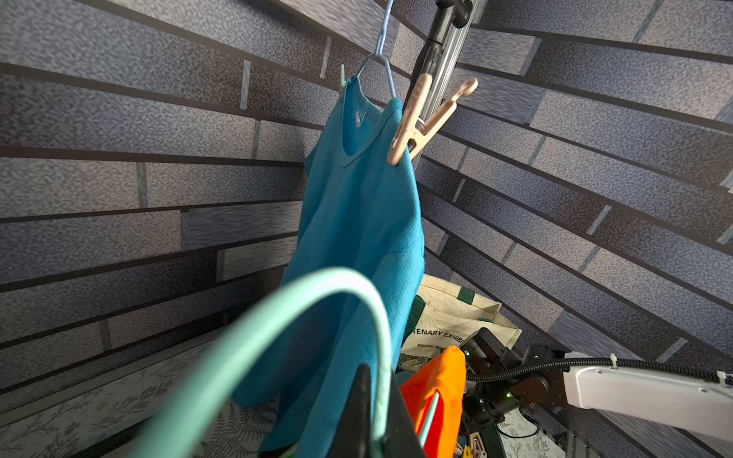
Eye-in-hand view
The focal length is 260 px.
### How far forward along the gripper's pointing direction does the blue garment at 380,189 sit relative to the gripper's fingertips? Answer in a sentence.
That'd be 0.135 metres.

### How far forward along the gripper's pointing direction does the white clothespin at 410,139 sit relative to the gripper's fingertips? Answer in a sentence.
That'd be 0.131 metres.

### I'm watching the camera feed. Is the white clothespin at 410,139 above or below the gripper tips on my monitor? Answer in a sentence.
The white clothespin at 410,139 appears above the gripper tips in the photo.

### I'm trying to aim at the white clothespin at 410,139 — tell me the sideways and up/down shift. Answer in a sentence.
The offset is 0.029 metres right and 0.057 metres up.

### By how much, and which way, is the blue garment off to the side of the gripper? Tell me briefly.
From here, 0.008 metres right.

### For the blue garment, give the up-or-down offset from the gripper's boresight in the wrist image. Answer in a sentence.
Jog 0.020 metres up.

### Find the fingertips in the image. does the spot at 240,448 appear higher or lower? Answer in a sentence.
In the image, the spot at 240,448 appears lower than the fingertips.

